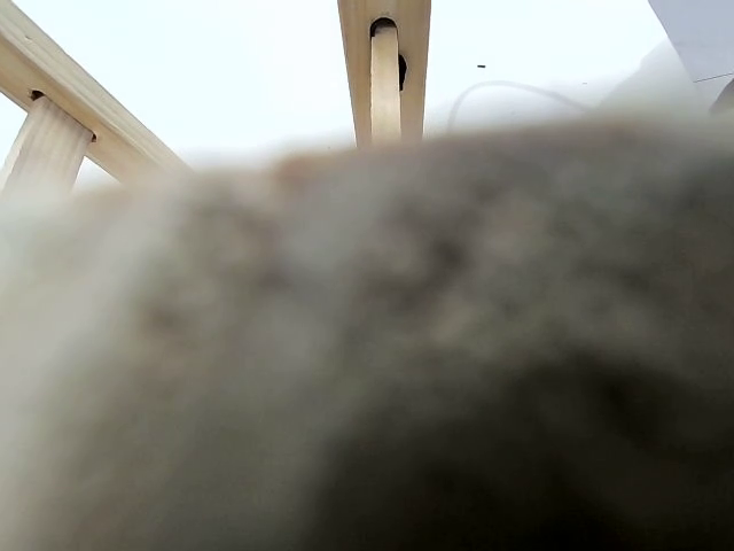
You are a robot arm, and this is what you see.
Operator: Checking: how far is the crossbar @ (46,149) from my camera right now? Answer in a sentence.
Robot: The estimated depth of the crossbar @ (46,149) from the camera is 15.6 cm.
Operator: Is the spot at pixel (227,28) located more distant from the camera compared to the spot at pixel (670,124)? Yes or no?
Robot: yes
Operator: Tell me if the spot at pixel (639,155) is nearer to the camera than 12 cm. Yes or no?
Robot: yes
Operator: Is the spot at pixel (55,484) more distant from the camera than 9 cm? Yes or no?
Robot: no
